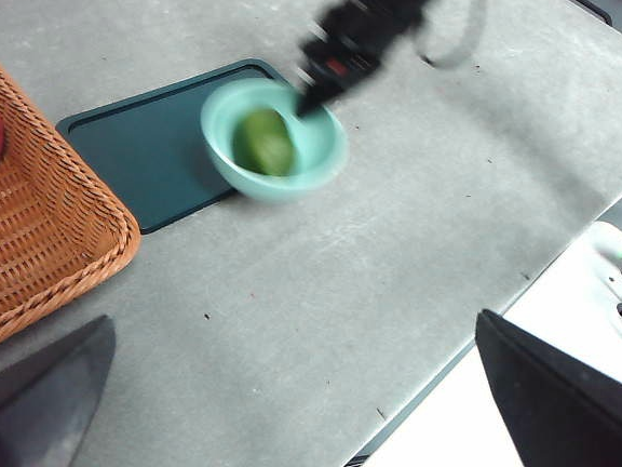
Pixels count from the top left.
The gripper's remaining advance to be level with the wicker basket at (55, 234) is 0.275 meters.
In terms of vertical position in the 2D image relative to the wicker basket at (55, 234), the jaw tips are further down.
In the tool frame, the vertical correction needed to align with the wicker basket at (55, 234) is 0.094 meters down.
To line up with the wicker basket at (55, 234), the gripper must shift left.
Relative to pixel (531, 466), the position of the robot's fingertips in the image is higher.
